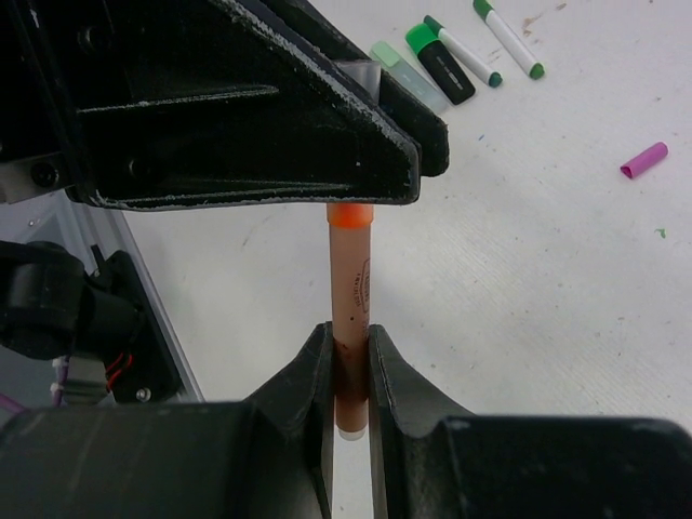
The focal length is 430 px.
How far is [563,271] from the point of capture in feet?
1.026

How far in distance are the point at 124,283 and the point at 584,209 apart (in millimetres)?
461

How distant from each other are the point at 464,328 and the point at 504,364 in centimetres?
3.9

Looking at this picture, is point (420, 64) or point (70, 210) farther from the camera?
point (70, 210)

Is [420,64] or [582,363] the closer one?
[582,363]

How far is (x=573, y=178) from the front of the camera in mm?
333

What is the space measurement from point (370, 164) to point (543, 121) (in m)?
0.330

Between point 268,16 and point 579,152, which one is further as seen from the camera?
point 579,152

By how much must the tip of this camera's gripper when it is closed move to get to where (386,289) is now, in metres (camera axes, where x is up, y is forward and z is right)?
(-0.002, 0.214, 0.028)

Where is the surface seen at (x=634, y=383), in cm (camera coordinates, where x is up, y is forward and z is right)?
(-7.6, 27.3, 18.1)

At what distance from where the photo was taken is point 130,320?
1.399ft

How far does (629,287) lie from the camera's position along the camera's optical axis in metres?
0.293

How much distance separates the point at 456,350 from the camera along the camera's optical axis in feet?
1.060

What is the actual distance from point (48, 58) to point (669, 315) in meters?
0.341

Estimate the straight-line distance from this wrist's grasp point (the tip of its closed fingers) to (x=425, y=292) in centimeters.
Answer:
20.8

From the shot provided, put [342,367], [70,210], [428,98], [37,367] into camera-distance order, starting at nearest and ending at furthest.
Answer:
[342,367] → [428,98] → [37,367] → [70,210]

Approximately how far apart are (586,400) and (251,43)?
0.965 feet

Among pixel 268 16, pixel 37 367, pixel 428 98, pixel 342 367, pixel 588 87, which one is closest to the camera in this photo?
pixel 268 16

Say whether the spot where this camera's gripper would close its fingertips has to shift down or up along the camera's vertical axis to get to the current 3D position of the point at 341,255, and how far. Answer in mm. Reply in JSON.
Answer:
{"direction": "up", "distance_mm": 21}

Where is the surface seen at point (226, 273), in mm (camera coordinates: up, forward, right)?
(-7, 438, -132)

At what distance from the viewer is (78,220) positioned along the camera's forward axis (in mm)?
559

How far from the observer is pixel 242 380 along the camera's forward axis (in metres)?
0.387

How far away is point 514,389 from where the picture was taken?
299mm

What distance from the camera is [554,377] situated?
292 millimetres

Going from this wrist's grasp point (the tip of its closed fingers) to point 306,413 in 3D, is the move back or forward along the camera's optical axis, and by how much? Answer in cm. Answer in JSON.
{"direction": "back", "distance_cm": 7.4}

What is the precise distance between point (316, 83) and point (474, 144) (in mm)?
323

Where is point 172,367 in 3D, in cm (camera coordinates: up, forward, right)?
(-9.8, 40.9, -17.6)
